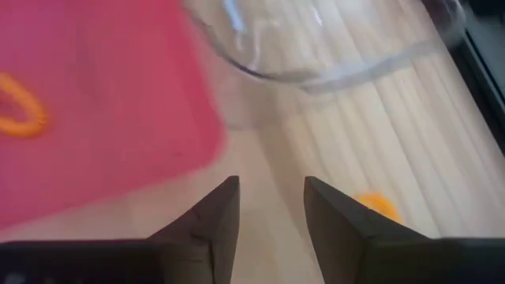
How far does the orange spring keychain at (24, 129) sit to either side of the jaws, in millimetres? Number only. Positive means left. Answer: 175
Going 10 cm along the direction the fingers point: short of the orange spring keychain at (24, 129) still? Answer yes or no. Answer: no
